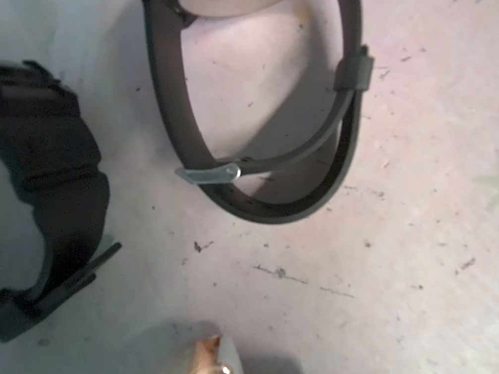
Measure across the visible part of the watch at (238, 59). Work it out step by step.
True size ≈ 4.9 cm
Edge pixels: (152, 73), (361, 40)
Apparent size = √((361 − 152)² + (73 − 40)²) = 212 px
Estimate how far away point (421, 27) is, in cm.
9.2
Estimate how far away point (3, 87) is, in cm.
7.6
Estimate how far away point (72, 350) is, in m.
0.104
